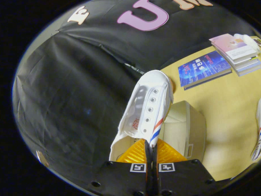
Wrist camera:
depth to the surface at column 105, row 83: 679 millimeters
distance from camera to the yellow table at column 231, row 109: 163 millimeters
the cream storage box at column 192, row 124 range from camera: 162 millimeters
estimated depth of the surface at column 105, row 115: 607 millimeters
